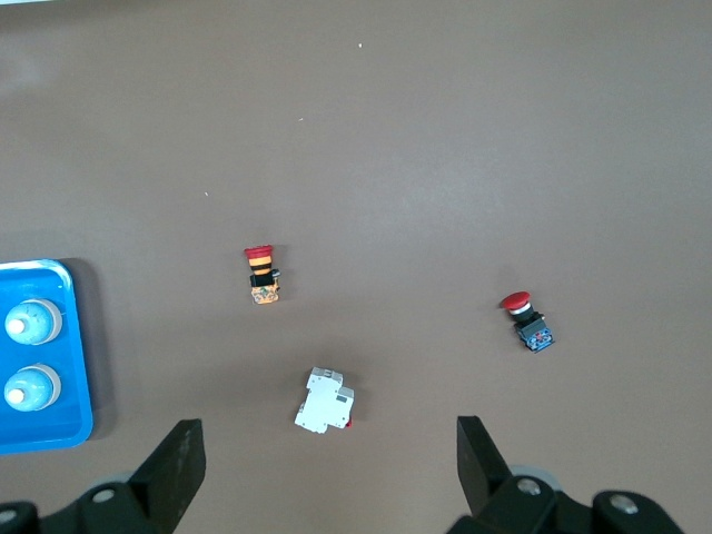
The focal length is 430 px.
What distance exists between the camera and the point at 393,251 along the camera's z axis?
60.0cm

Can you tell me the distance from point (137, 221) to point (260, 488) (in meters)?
0.424

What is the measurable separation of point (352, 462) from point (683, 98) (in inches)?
26.84

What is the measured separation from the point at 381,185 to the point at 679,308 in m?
0.451

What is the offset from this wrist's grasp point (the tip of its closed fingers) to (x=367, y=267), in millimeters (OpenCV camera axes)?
(24, -61, 438)

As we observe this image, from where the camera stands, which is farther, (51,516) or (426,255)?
(426,255)

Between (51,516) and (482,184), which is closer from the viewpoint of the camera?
(51,516)

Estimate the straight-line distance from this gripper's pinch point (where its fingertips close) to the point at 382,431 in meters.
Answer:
0.487

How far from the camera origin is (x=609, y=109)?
58.1 cm

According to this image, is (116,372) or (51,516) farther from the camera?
(116,372)

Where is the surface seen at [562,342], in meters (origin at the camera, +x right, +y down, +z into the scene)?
(0.287, 0.103, 0.603)

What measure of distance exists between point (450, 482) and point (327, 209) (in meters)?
0.429

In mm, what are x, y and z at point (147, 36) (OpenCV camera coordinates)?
(-290, -320, 587)

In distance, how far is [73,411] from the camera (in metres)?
0.619

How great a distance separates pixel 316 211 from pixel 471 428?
489mm

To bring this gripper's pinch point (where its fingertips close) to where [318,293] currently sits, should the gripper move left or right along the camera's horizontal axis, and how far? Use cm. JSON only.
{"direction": "left", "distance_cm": 4.5}

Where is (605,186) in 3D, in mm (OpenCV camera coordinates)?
(340, -113, 587)

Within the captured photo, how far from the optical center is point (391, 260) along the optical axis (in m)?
0.600

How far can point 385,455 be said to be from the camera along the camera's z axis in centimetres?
61.9

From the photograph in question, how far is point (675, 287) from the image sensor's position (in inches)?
23.40

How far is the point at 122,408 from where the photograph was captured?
62.1cm

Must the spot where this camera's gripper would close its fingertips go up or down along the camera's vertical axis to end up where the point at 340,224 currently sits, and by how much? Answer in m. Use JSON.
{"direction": "up", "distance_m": 0.122}

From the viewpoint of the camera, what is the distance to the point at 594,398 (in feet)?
1.993

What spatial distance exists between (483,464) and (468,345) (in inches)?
19.97

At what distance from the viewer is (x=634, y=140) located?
22.94 inches
